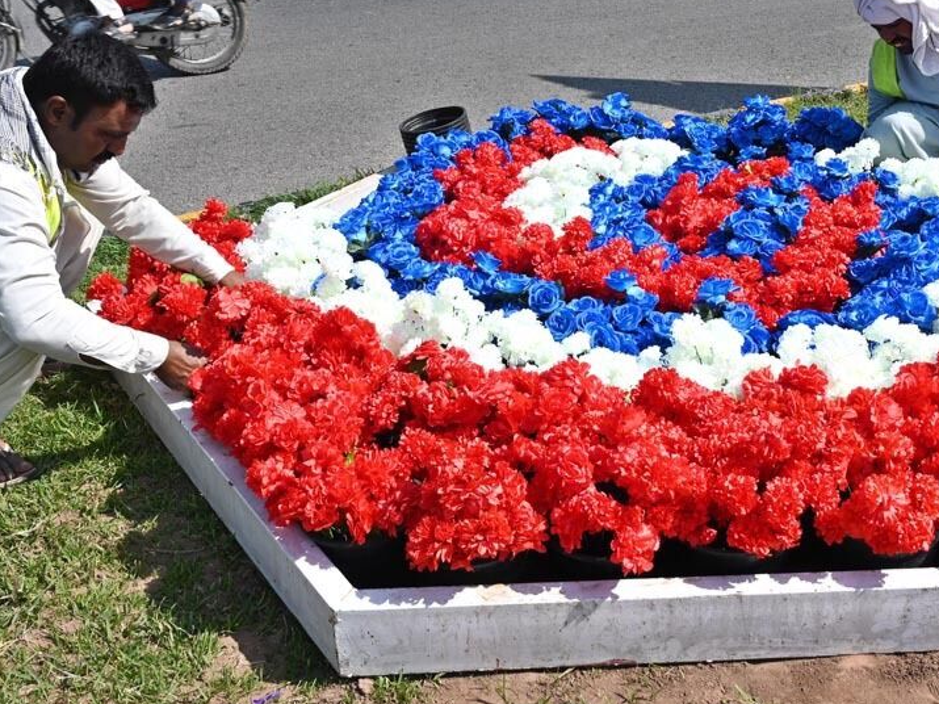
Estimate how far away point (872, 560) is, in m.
3.178
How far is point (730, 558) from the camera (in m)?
3.150
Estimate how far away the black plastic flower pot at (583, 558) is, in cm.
310.0
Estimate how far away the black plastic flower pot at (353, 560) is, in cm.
314.6
